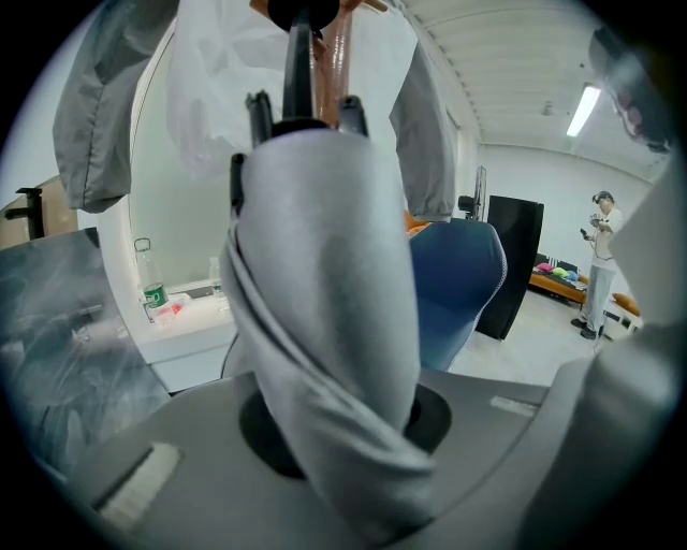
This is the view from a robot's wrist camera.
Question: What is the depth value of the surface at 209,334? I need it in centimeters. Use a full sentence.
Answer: The depth of the surface at 209,334 is 49.8 centimeters.

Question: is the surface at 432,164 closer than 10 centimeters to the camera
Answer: no

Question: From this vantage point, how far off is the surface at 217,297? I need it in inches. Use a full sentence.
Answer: The surface at 217,297 sits 22.7 inches from the camera.

